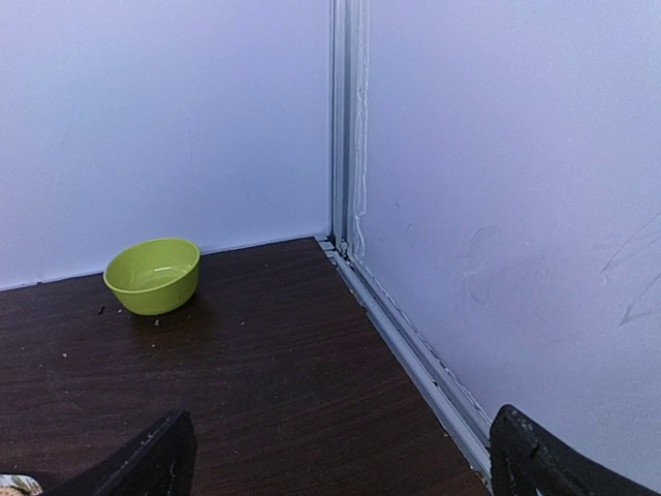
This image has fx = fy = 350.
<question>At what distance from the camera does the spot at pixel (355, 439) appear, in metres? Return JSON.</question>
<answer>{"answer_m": 0.234}</answer>
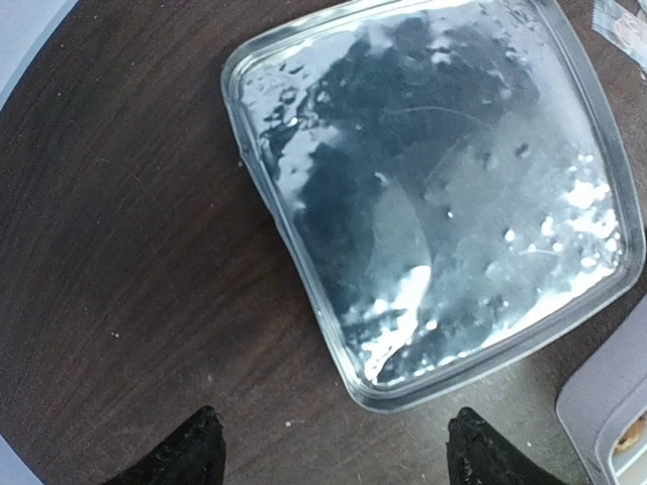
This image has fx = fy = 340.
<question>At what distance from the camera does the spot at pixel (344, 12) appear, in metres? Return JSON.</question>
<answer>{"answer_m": 0.136}</answer>
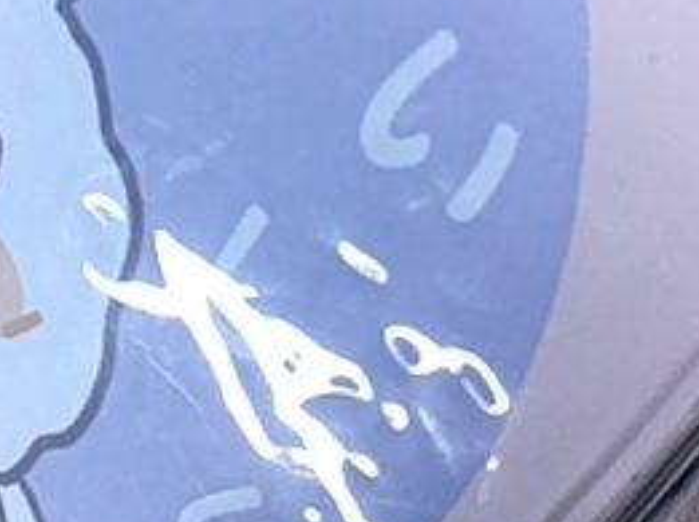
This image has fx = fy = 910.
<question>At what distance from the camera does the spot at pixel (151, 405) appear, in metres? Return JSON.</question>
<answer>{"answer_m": 0.097}</answer>
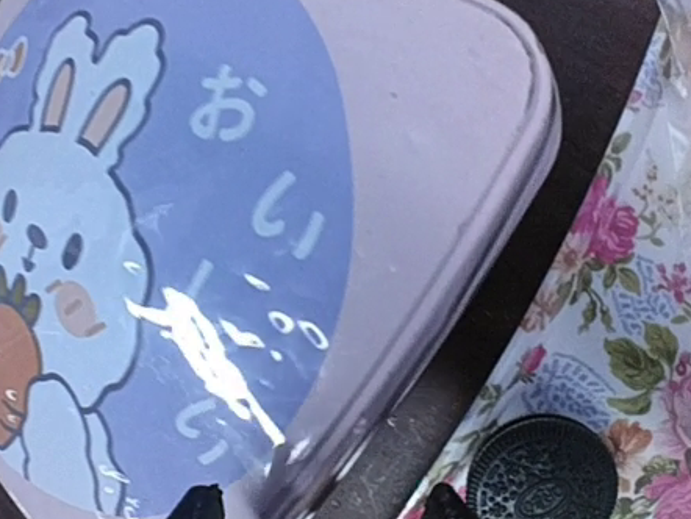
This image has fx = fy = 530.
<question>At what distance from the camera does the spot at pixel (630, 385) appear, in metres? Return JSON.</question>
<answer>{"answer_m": 0.140}</answer>
